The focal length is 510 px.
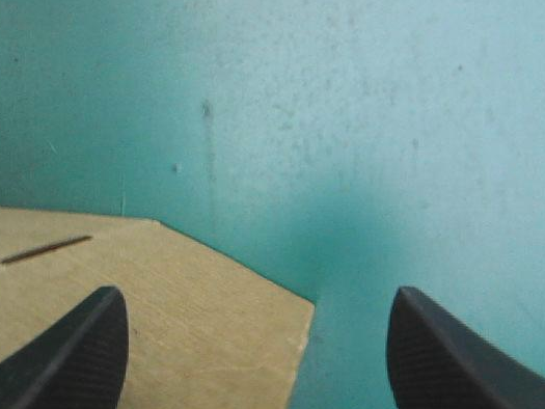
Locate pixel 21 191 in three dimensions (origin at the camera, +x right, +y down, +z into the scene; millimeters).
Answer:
(-147, -8, 295)

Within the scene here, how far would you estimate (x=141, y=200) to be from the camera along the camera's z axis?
11.27 inches

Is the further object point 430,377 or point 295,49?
point 295,49

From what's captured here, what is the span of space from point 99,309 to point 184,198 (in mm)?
182

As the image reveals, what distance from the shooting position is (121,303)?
4.59 inches

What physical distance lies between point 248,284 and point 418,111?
123 mm

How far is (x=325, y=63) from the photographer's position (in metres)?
0.27

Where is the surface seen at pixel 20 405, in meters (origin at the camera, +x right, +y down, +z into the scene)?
(-0.035, 0.028, 0.072)

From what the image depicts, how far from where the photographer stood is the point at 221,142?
27.9 centimetres

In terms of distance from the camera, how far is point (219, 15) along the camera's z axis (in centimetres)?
27.5

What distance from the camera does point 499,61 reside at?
258mm

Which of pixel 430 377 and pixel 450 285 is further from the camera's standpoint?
pixel 450 285

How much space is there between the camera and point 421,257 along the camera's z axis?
26.7 cm

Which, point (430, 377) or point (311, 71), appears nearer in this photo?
point (430, 377)

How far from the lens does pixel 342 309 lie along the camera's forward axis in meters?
0.27

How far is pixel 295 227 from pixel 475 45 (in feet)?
0.42

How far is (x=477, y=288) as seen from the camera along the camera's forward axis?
264 millimetres

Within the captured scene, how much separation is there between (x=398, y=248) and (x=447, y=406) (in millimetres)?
180

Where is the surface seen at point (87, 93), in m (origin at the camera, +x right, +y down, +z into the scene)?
(-0.105, -0.063, 0.287)

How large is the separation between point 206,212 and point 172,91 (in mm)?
69

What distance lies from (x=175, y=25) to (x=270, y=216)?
117mm
